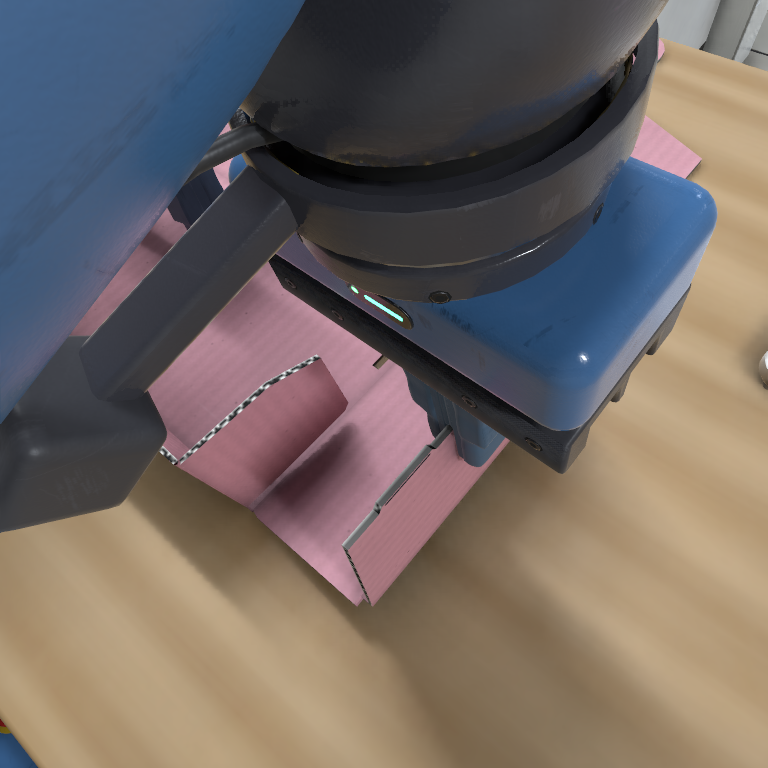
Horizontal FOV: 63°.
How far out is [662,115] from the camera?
433 millimetres

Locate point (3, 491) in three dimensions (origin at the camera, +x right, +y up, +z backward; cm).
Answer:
(-5.6, -1.6, -9.3)

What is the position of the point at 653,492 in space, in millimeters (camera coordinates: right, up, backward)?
(131, -53, -303)

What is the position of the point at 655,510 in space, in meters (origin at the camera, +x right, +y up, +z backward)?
(0.130, -0.060, -0.299)

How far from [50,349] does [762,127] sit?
495 millimetres

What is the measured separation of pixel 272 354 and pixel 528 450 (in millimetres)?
239

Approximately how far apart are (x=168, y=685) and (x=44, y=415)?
23.5 cm

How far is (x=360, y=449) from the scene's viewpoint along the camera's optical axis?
1.047ft

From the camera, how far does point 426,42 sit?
0.064m

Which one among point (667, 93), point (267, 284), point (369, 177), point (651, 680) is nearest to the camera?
point (369, 177)

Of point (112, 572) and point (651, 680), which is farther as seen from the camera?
point (112, 572)

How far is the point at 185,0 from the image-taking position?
31 millimetres

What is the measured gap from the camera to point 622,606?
0.279 meters

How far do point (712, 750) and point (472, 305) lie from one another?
241 millimetres

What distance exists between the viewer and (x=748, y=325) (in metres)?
0.344

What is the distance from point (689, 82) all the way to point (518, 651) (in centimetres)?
40.8

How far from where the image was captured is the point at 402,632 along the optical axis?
0.928 ft

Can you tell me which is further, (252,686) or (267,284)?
(267,284)

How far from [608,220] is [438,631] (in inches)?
8.66

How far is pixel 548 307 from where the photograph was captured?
10.8 cm

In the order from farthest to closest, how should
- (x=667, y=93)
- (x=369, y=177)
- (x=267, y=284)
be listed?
(x=667, y=93)
(x=267, y=284)
(x=369, y=177)

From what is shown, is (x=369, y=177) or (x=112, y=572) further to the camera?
(x=112, y=572)

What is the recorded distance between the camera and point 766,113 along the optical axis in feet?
1.393
